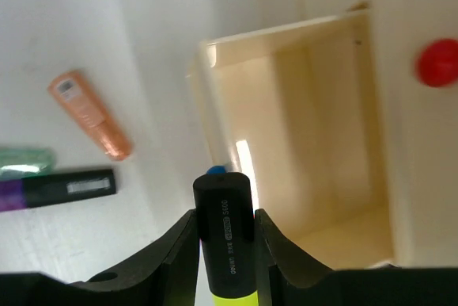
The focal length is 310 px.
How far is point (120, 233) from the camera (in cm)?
29.8
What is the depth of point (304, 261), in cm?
8.4
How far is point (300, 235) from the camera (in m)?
0.24
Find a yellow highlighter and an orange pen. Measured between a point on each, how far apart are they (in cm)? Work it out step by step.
Yellow highlighter: pixel (224, 206), depth ~ 13.0 cm
Orange pen: pixel (69, 89), depth ~ 25.7 cm
Difference across the image ~ 15.9 cm
Depth difference = 25.7 - 13.0 = 12.7 cm
Total distance = sqrt(difference across the image**2 + depth difference**2) = sqrt(15.9**2 + 12.7**2) = 20.3 cm
